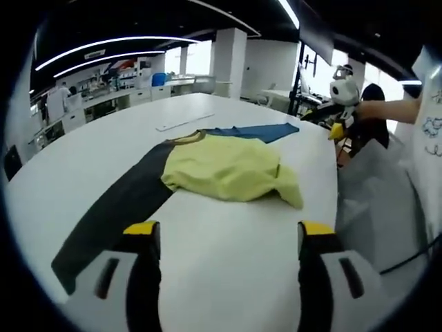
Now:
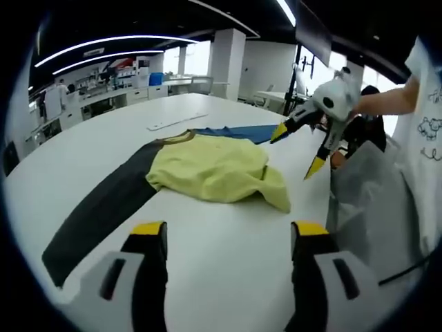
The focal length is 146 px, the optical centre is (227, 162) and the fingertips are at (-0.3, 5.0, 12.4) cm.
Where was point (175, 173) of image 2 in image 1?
[191, 174]
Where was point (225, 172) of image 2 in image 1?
[241, 171]
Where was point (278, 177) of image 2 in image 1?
[291, 175]
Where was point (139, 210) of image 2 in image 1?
[156, 212]
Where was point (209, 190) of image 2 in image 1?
[226, 190]
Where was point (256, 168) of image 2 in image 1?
[271, 167]
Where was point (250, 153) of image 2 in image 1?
[263, 152]
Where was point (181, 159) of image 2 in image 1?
[195, 159]
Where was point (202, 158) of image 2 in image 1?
[215, 157]
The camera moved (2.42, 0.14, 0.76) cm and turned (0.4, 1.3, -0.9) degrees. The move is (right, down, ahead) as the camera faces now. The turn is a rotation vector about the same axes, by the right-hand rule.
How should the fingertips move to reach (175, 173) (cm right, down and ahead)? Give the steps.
Same point in image 1: (191, 174)
Lens distortion: too large to triangulate
Depth by eye ≈ 27.2 cm
Right of the camera ≈ -10.0 cm
Down from the camera ≈ 2.2 cm
From the fingertips = (right, down, depth) - fingertips = (-10.0, 2.2, 27.2) - (-0.3, 5.0, 12.4) = (-9.7, -2.8, 14.8) cm
If I closed now, would that point be between the fingertips? no
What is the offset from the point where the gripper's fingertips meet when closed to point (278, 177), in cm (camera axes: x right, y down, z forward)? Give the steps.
Same point in image 1: (291, 175)
Lens distortion: small
Corrected for the turn = (291, 175) rotated by (-0.4, -1.3, 0.9) degrees = (287, 177)
Disparity in x = 287 - 278 = 9 px, too small to triangulate
Depth by eye ≈ 28.0 cm
Right of the camera ≈ 10.4 cm
Down from the camera ≈ 3.0 cm
From the fingertips = (right, down, depth) - fingertips = (10.4, 3.0, 28.0) - (-0.3, 5.0, 12.4) = (10.7, -2.0, 15.6) cm
If I closed now, would that point be between the fingertips? no
